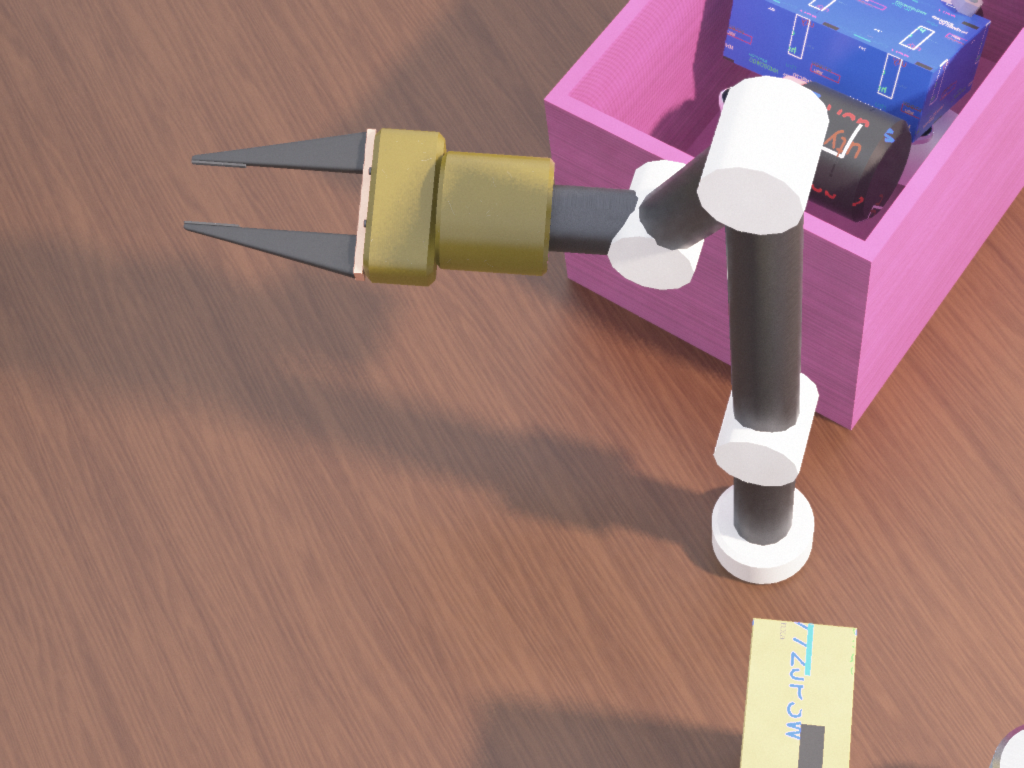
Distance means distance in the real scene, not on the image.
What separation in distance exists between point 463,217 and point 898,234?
0.297 meters

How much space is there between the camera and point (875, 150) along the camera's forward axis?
1.233m

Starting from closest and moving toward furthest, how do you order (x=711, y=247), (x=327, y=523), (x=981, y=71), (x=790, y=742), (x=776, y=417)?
(x=790, y=742)
(x=776, y=417)
(x=711, y=247)
(x=327, y=523)
(x=981, y=71)

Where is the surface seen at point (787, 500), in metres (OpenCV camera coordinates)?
(0.187, 0.079, 1.202)

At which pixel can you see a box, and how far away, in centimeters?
[864, 50], 128.3 centimeters

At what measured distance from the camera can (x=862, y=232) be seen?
4.642ft

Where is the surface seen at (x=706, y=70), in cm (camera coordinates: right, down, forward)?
(15.6, -25.2, 142.8)

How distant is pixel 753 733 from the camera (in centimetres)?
100.0

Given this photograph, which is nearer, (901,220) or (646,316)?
(901,220)

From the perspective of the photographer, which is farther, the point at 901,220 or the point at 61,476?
the point at 61,476

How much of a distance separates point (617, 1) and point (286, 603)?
0.625 metres

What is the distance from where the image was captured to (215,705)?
126.6 cm

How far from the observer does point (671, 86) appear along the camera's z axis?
1.384 meters

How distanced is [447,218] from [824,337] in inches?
12.57

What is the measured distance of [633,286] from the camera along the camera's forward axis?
1367 millimetres

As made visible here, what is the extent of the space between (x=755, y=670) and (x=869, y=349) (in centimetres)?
32.0

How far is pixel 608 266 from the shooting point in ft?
4.487

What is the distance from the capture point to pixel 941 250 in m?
1.291
